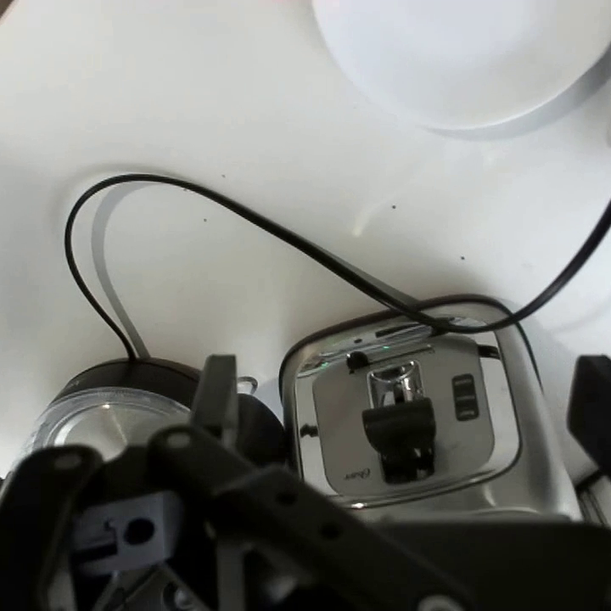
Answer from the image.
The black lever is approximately 0.033 meters in width.
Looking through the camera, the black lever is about 0.328 meters away.
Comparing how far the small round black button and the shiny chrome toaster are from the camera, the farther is the small round black button.
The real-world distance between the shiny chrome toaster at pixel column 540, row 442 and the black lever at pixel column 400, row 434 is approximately 0.074 meters.
